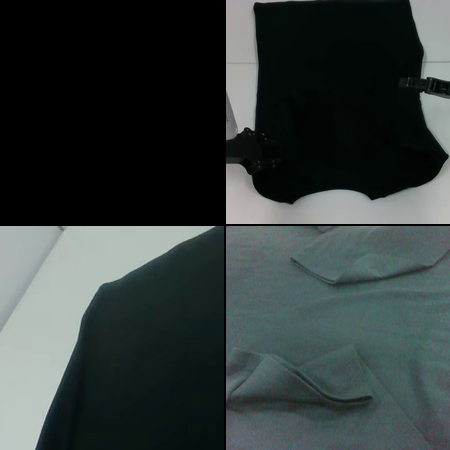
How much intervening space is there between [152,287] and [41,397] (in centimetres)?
16.9

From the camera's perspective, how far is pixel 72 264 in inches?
37.82

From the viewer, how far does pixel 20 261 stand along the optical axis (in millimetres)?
1049

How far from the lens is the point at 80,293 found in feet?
2.804

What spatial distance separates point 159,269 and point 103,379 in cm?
15.8

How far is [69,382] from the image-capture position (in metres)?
0.661

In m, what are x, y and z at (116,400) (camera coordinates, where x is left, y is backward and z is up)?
(-0.004, -0.576, -0.056)

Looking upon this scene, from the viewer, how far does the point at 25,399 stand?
73.7 centimetres

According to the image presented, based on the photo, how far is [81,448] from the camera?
0.562 meters

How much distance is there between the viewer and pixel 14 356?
86.1 cm

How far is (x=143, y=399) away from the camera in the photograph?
54.6cm

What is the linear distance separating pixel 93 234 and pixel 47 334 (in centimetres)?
22.7

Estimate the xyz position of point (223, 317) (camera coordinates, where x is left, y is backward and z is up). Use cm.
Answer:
(-9.4, -55.1, 1.8)

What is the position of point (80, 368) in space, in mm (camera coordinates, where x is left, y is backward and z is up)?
(33, -669, -32)

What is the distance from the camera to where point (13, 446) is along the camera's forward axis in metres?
0.672

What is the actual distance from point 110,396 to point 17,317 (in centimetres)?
41.4
